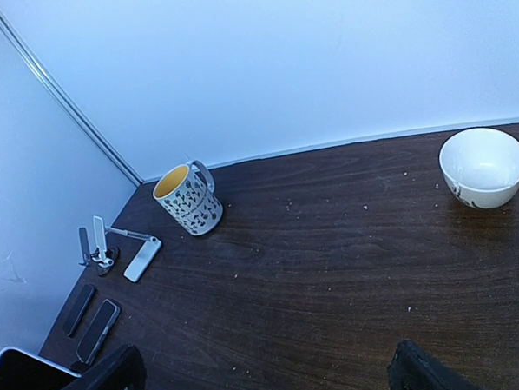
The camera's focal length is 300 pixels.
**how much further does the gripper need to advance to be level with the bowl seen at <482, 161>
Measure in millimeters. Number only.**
260

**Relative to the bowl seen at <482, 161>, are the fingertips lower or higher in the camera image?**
lower

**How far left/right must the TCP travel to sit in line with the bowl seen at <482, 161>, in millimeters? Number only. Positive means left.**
-300

